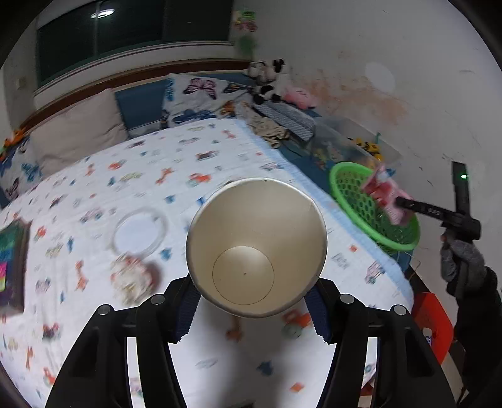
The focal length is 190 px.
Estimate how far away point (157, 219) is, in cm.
27.5
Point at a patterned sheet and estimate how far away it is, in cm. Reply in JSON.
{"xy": [274, 362], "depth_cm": 16.6}
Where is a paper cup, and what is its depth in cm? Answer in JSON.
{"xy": [257, 241], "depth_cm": 11.4}
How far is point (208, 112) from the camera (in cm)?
102.7
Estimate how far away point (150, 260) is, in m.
0.231
